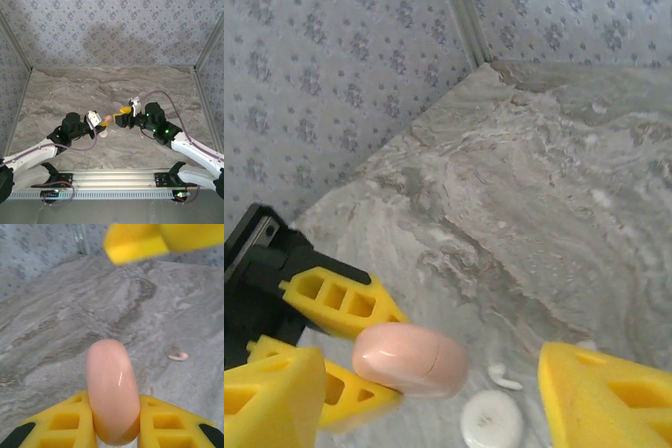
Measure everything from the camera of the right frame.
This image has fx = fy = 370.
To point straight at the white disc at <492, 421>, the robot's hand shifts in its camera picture down.
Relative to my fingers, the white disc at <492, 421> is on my right.
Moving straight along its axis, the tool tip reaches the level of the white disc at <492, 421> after 5 inches.
